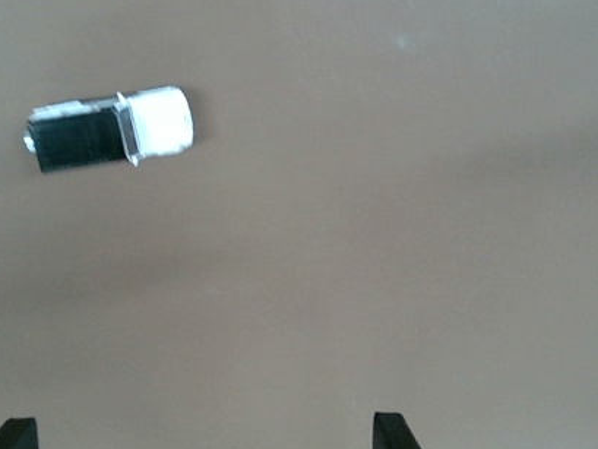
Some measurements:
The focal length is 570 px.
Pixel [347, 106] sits 48.4 cm from the camera.
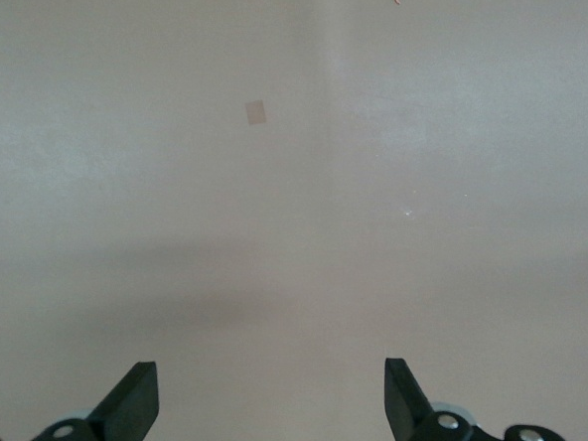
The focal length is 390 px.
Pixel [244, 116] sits 50.9 cm from the camera.
